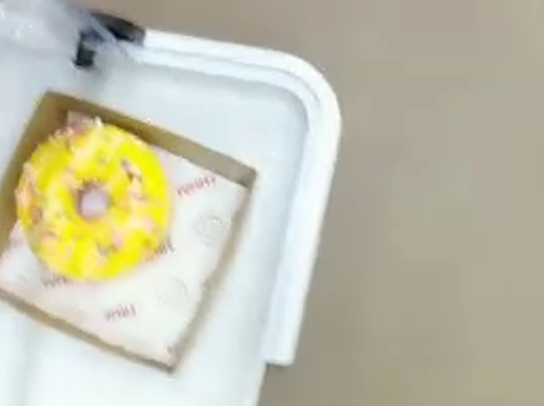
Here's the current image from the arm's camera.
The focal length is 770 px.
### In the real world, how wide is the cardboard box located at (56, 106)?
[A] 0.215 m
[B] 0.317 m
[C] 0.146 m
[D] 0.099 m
[C] 0.146 m

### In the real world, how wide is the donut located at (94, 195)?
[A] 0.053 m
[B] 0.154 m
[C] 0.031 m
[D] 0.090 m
[D] 0.090 m

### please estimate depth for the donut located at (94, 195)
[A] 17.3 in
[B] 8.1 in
[A] 17.3 in

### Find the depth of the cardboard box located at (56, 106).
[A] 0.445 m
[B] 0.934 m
[A] 0.445 m

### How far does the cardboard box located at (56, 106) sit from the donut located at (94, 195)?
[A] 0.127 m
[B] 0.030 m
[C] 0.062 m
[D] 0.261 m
[C] 0.062 m

